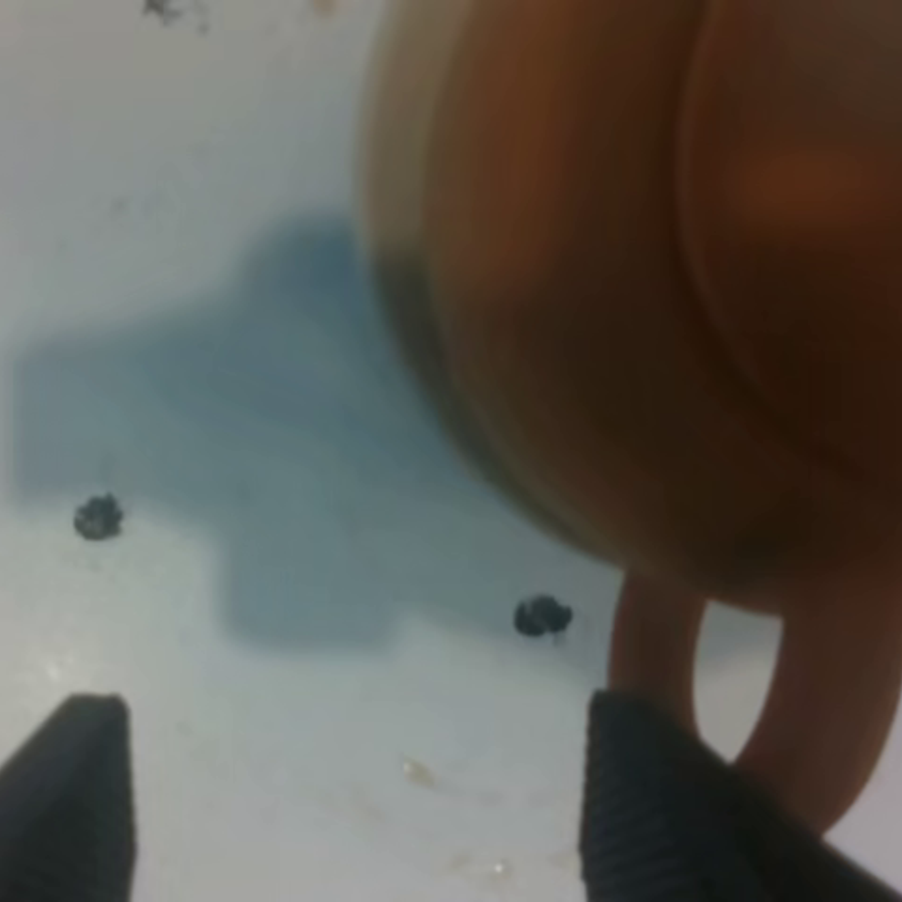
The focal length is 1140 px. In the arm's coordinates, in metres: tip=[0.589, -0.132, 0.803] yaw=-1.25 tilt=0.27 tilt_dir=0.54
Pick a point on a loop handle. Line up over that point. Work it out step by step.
Loop handle: at (653, 658)
Where the gripper would land: (343, 620)
Offset right in the picture ≈ 0.042 m
Offset up in the picture ≈ -0.002 m
Picture right, in the arm's axes = (cos(yaw), sin(yaw)) = (cos(-1.25), sin(-1.25)) = (0.315, -0.949)
Picture up, in the arm's axes = (-sin(yaw), cos(yaw)) = (0.949, 0.315)
Move = offset right × picture right + offset up × picture up = 0.042 × (0.315, -0.949) + (-0.002) × (0.949, 0.315) = (0.011, -0.040) m
Target = tip + move = (0.589, -0.132) + (0.011, -0.040) = (0.600, -0.172) m
Distance to move = √(0.011² + (-0.040)²) = 0.041 m
Lined up before the move (within 0.02 m)? 0.041 ≥ 0.02, so no
